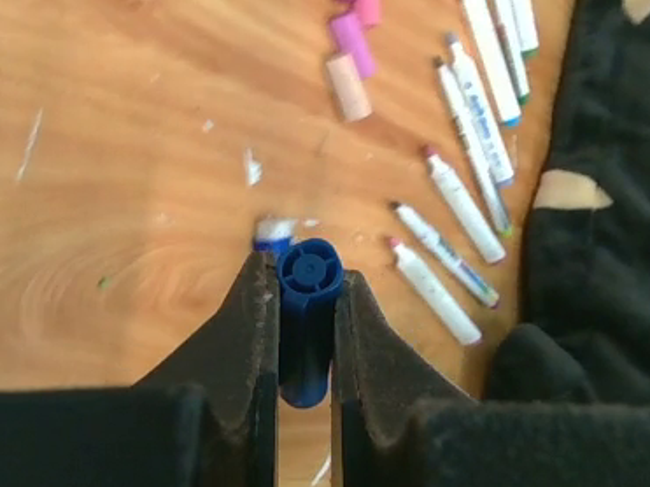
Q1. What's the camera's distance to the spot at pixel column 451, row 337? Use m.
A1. approx. 0.405 m

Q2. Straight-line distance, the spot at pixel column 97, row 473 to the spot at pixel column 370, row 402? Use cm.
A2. approx. 4.8 cm

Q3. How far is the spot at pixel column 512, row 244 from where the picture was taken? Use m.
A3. approx. 0.468 m

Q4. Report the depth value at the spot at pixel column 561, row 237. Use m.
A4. approx. 0.465 m

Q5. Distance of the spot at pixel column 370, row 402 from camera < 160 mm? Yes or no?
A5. yes

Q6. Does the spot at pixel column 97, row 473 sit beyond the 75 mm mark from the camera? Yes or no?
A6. no

